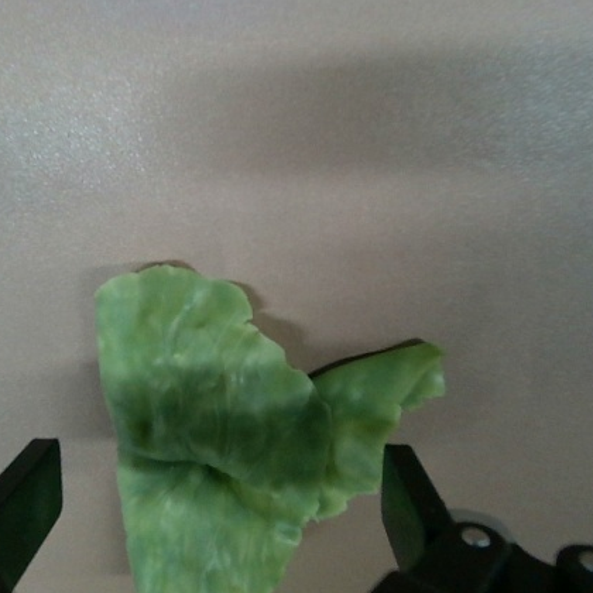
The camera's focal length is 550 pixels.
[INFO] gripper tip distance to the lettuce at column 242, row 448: 1 cm
